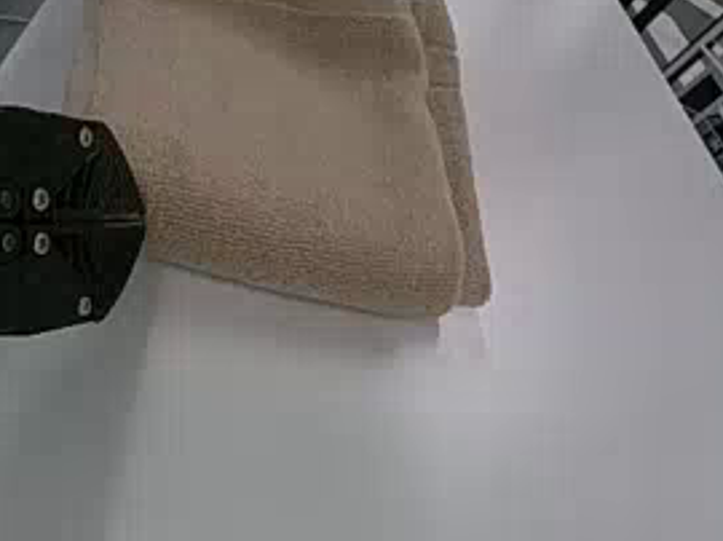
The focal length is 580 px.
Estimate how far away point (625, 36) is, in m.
0.716
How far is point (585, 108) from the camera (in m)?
0.512
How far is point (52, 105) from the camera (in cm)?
24.7
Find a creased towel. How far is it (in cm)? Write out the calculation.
Position in the image: (269, 65)
Edges: (73, 73), (469, 155)
Apparent span = sqrt((469 - 73)^2 + (155 - 73)^2) = 404 px
Real span: about 19.4 cm
Distance = focal length * real span / apparent span = 580 * 19.4 / 404 = 27.9 cm
